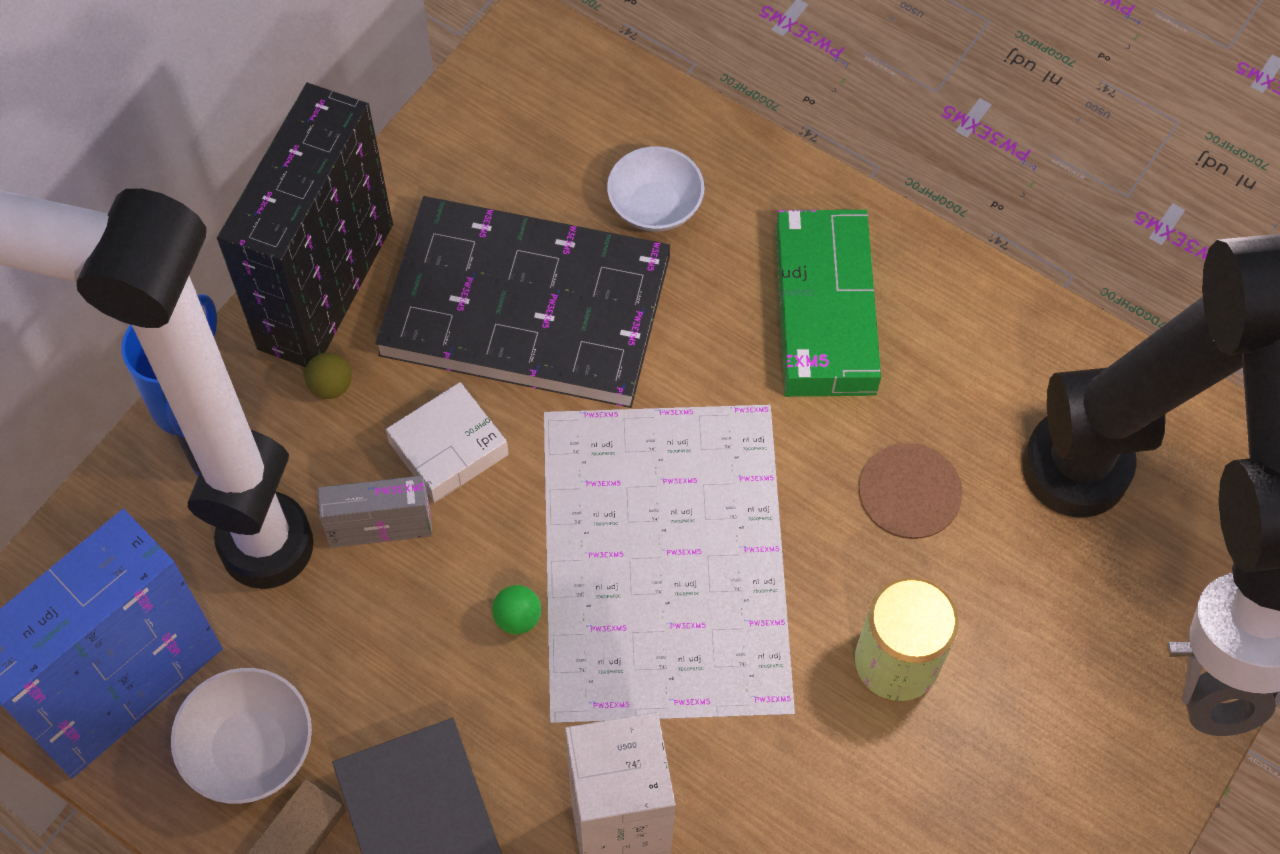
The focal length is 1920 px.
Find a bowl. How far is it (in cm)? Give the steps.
Position in the image: (241, 735)
Edges: (171, 736), (310, 736)
Span in the image = 310 − 171 = 139 px
Physical span ≈ 11.5 cm
Distance = focal length × physical span / span in the image = 1920 × 11.5 / 139 = 158.8 cm
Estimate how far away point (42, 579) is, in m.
1.476
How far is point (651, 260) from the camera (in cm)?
181.5
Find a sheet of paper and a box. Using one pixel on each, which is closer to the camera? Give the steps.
Sheet of paper: at (665, 564), depth ≈ 170.7 cm
Box: at (621, 786), depth ≈ 139.0 cm
Depths: 139.0 < 170.7
Closer to the camera: box
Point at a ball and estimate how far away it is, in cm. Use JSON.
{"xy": [328, 375], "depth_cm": 174.1}
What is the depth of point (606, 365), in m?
1.766
